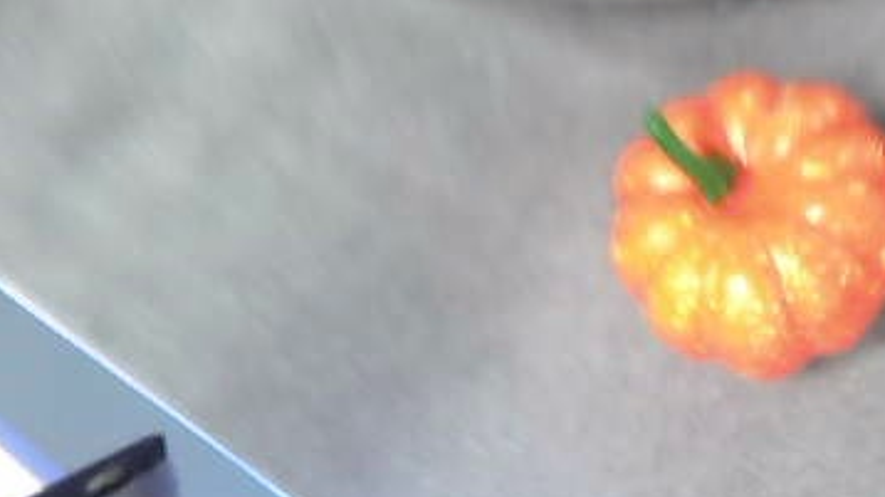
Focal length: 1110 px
If the image were rotated by four quarter turns, would the pumpkin sit on the right or left?
[A] left
[B] right
Answer: B
Suppose someone nudged the pumpkin closer to the gripper. In the camera's view, would it shift right or left?
[A] right
[B] left
Answer: B
